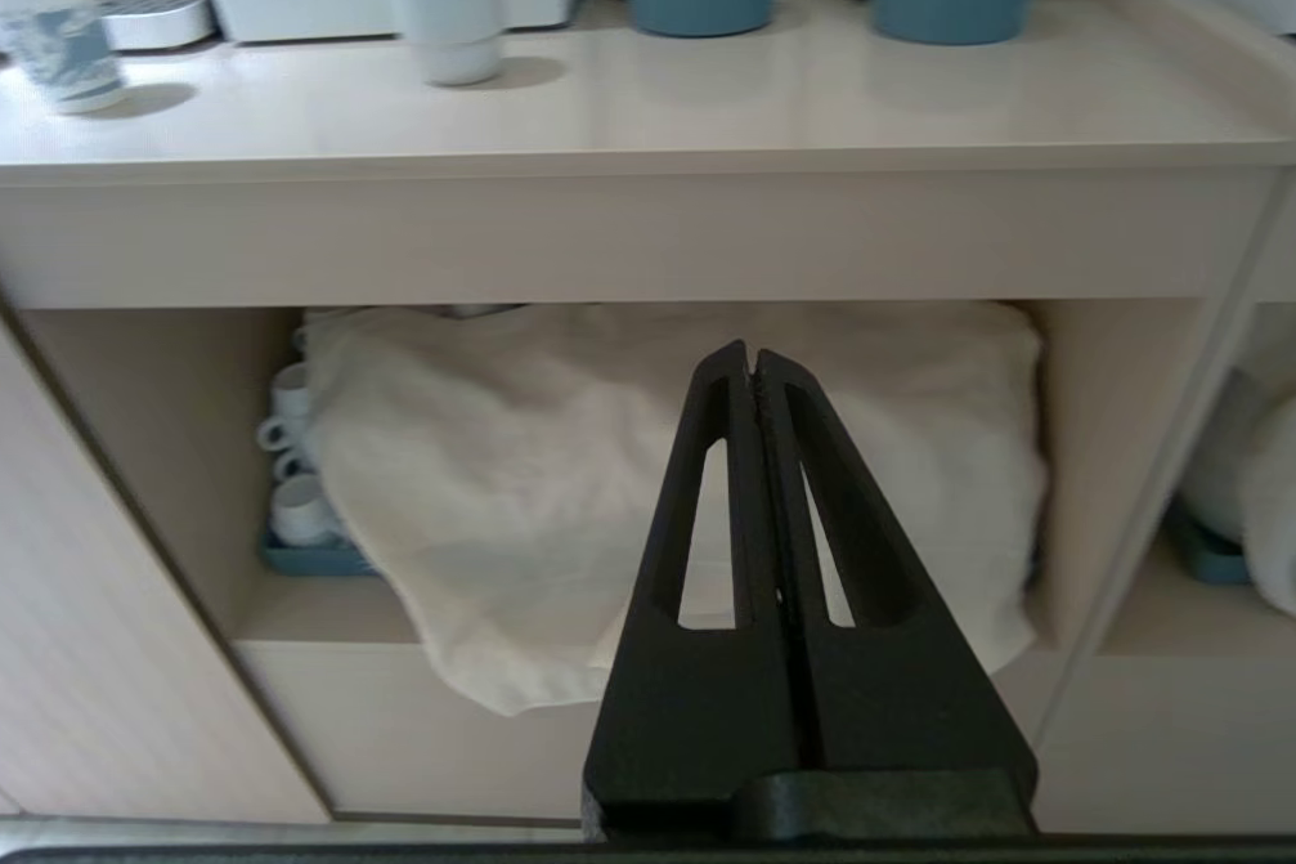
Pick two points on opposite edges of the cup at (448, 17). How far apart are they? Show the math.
Physical size ≈ 7.3 cm
Edge pixels: (397, 24), (504, 10)
Size in pixels = √((504 − 397)² + (24 − 10)²) = 108 px
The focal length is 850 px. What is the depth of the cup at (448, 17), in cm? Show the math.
Depth = focal length × physical size ÷ size in pixels = 850 × 7.3 ÷ 108 = 57.5 cm
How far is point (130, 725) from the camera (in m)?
0.92
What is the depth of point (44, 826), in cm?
106.8
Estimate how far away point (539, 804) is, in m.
1.03
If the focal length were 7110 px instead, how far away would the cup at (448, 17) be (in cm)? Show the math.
Depth = focal length × physical size ÷ size in pixels = 7110 × 7.3 ÷ 108 = 480.6 cm
